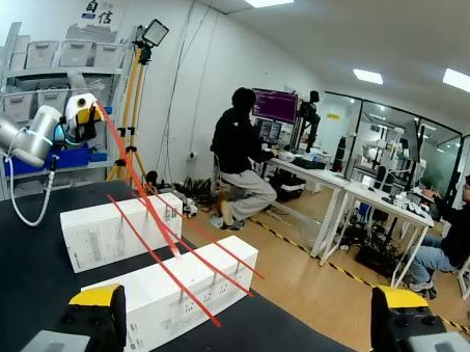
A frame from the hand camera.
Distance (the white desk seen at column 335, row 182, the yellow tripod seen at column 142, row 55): 194.6 centimetres
